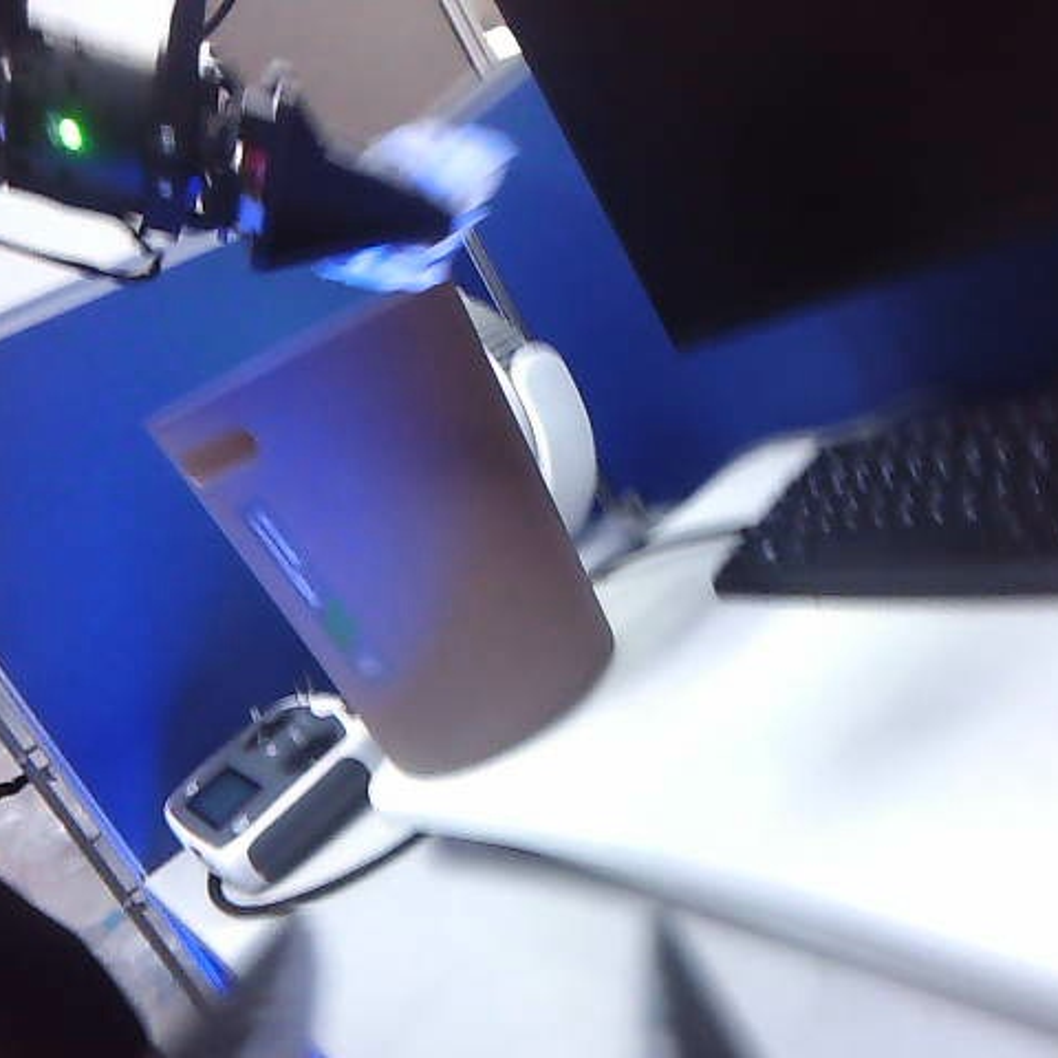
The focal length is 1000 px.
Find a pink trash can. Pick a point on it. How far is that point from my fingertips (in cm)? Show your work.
Where the fingertips would meet: at (476, 916), depth ≈ 9.6 cm
Pink trash can: at (406, 554), depth ≈ 54.0 cm
Ahead = object depth - fingertip depth = 54.0 - 9.6 = 44.4 cm
Right of the fingertips ≈ -8.0 cm
Down from the fingertips ≈ -2.2 cm
Distance = sqrt(ahead^2 + right^2 + down^2) = sqrt(44.4^2 + (-8.0)^2 + (-2.2)^2) = 45.2 cm
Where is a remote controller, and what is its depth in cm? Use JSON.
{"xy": [274, 805], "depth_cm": 70.7}
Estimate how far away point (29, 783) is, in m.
1.642
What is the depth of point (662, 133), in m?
0.610
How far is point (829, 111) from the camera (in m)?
0.528
